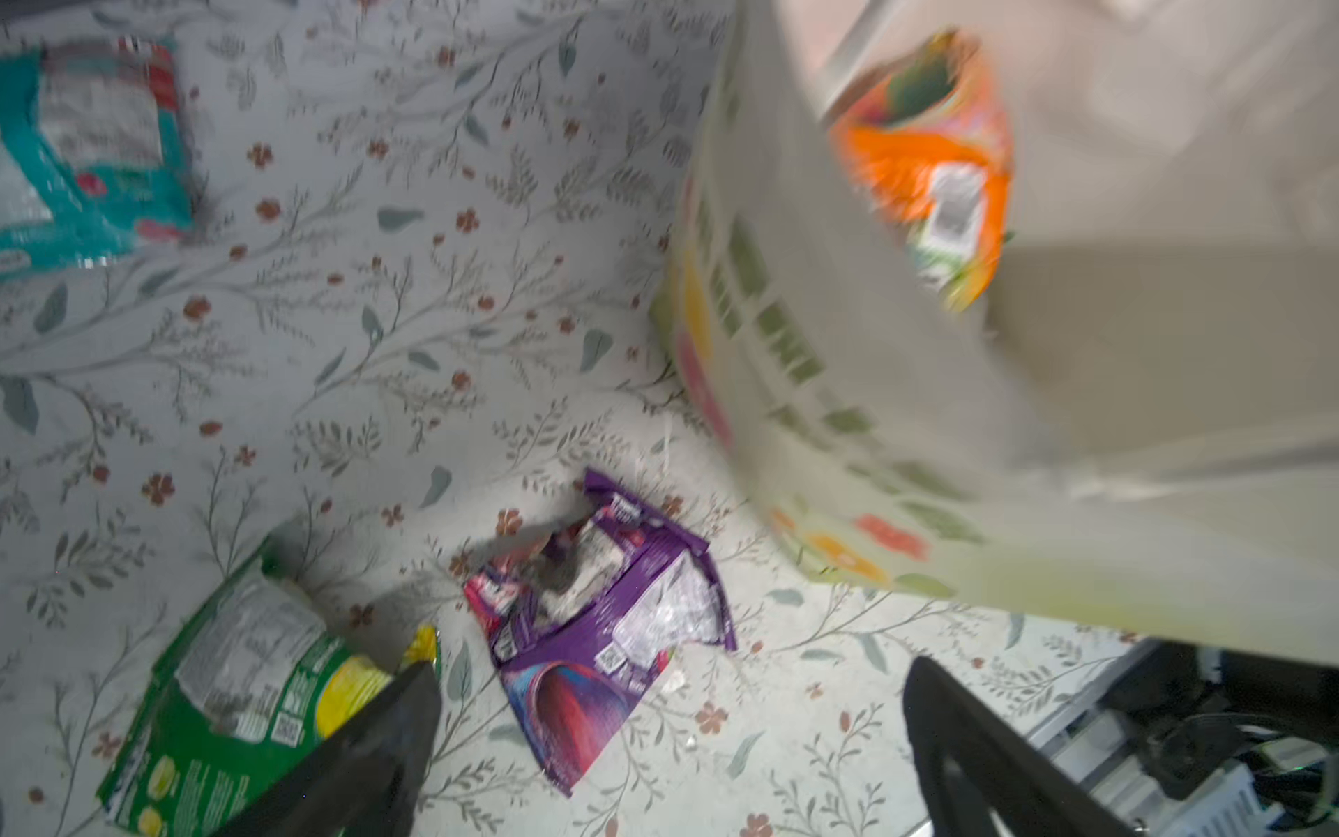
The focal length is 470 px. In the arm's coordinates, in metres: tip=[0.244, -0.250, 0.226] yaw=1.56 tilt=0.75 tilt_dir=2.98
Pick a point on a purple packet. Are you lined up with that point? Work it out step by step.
Purple packet: at (588, 602)
Spot straight below the gripper: (623, 611)
Offset right in the picture ≈ -0.018 m
Offset up in the picture ≈ 0.004 m
Picture right, in the arm's axes = (cos(yaw), sin(yaw)) = (cos(1.56), sin(1.56)) = (0.011, 1.000)
Picture up, in the arm's axes = (-sin(yaw), cos(yaw)) = (-1.000, 0.011)
Move = offset right × picture right + offset up × picture up = -0.018 × (0.011, 1.000) + 0.004 × (-1.000, 0.011) = (-0.004, -0.018) m
New position = tip + move = (0.244, -0.250) + (-0.004, -0.018) = (0.240, -0.268) m
Distance to move = √((-0.004)² + (-0.018)²) = 0.018 m
Lined up (within 0.02 m)? 0.018 < 0.02, so yes
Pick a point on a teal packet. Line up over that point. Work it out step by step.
Teal packet: at (127, 167)
Spot straight below the gripper: (623, 611)
Offset right in the picture ≈ -0.293 m
Offset up in the picture ≈ 0.231 m
Picture right, in the arm's axes = (cos(yaw), sin(yaw)) = (cos(1.56), sin(1.56)) = (0.011, 1.000)
Picture up, in the arm's axes = (-sin(yaw), cos(yaw)) = (-1.000, 0.011)
Move = offset right × picture right + offset up × picture up = -0.293 × (0.011, 1.000) + 0.231 × (-1.000, 0.011) = (-0.234, -0.290) m
New position = tip + move = (0.244, -0.250) + (-0.234, -0.290) = (0.010, -0.540) m
Distance to move = √((-0.234)² + (-0.290)²) = 0.373 m
Lined up already (within 0.02 m)? 0.373 ≥ 0.02, so no
